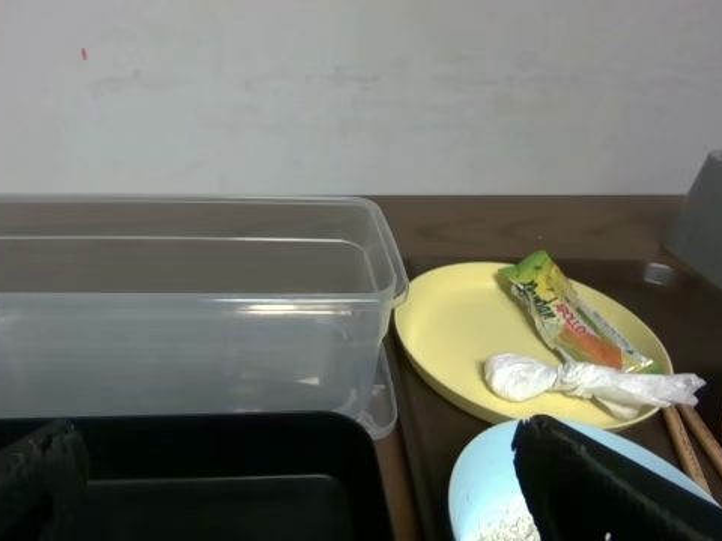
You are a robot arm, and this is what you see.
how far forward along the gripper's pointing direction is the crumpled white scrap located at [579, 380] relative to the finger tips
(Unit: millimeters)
176 millimeters
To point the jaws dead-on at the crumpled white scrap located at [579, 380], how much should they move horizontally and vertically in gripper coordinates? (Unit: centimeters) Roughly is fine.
18 centimeters to the right and 13 centimeters down
